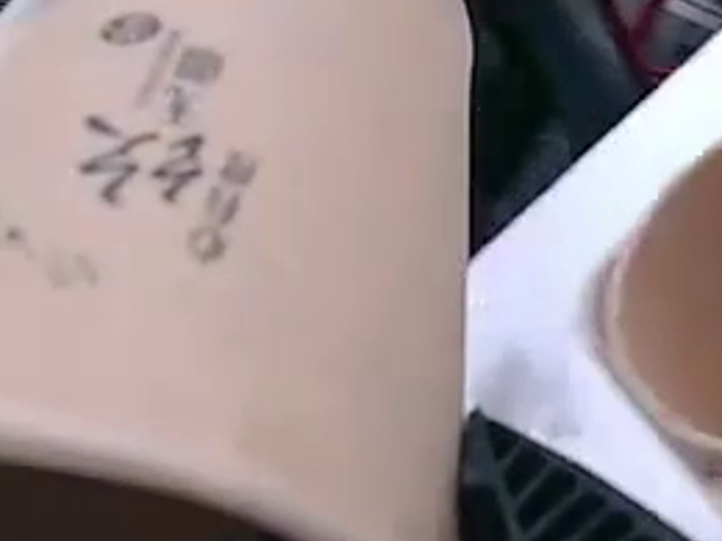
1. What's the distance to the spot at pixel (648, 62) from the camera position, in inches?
62.5 in.
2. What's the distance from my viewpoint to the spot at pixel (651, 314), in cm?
24.1 cm.
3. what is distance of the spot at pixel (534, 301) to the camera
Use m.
0.493 m.
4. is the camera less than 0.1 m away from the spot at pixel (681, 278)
Nope.
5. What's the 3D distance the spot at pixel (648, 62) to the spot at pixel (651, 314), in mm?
1411 mm.
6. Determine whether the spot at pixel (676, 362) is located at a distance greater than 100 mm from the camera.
Yep.
